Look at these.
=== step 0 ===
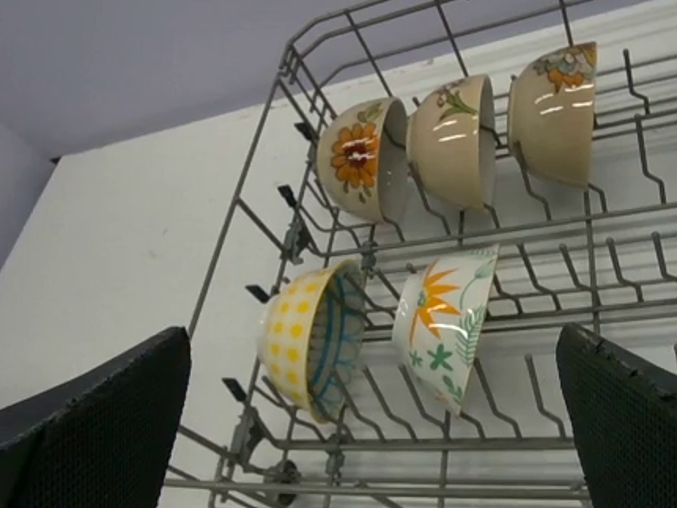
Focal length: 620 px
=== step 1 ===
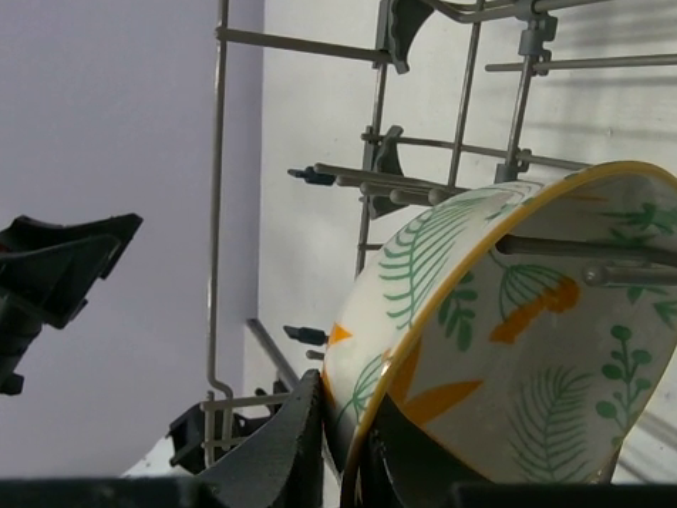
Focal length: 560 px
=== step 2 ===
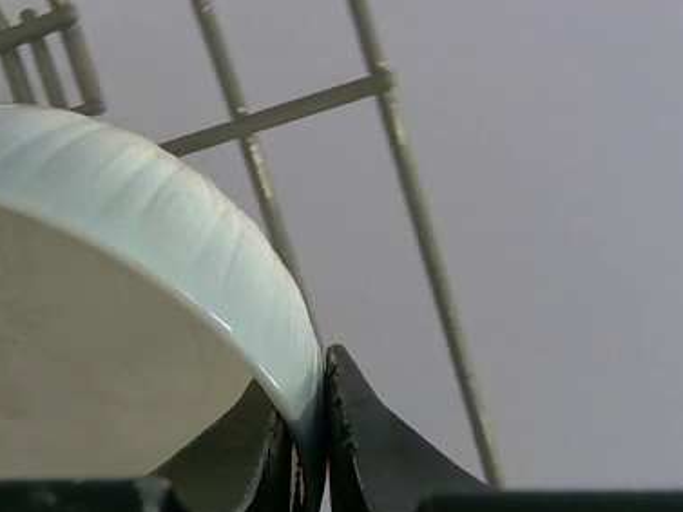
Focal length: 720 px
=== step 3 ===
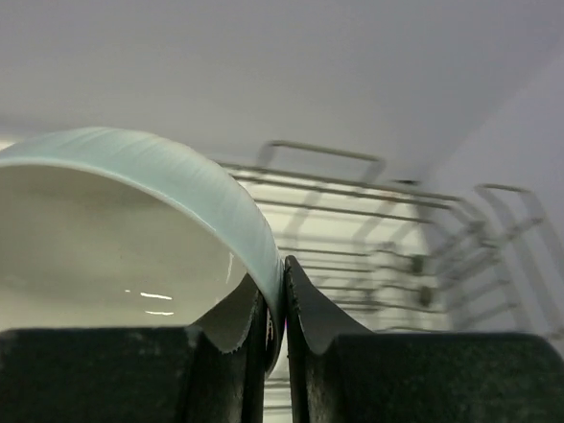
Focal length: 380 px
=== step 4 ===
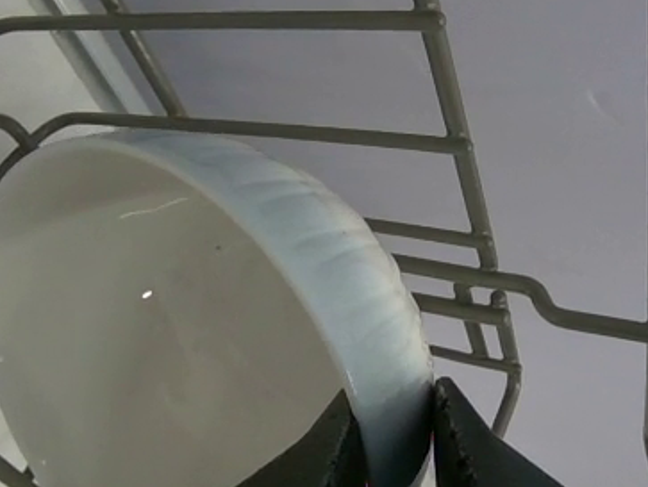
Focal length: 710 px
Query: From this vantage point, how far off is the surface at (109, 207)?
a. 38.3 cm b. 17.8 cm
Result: b
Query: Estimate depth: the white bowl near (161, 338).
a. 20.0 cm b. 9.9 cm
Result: a
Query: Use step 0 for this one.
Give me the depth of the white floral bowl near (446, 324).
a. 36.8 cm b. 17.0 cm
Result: a
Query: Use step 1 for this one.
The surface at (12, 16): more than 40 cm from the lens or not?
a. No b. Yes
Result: b
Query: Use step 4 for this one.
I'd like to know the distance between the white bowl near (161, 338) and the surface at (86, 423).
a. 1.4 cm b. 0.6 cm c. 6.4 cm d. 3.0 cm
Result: d
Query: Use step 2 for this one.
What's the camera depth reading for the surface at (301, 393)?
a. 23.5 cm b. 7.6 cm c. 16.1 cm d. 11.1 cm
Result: d
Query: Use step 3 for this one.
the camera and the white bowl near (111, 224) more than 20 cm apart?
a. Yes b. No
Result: b
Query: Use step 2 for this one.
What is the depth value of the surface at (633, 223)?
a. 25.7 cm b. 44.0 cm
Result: a
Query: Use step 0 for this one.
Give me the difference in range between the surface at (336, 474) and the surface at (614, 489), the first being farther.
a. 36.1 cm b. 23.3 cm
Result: a
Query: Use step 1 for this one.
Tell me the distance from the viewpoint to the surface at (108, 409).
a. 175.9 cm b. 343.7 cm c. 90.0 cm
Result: c
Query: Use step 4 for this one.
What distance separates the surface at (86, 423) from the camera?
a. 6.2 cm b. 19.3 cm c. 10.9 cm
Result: b
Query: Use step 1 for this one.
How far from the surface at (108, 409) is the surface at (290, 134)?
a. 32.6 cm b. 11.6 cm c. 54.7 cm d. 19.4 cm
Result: c
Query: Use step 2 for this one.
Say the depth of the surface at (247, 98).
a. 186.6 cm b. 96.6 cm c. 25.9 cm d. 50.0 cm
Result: c
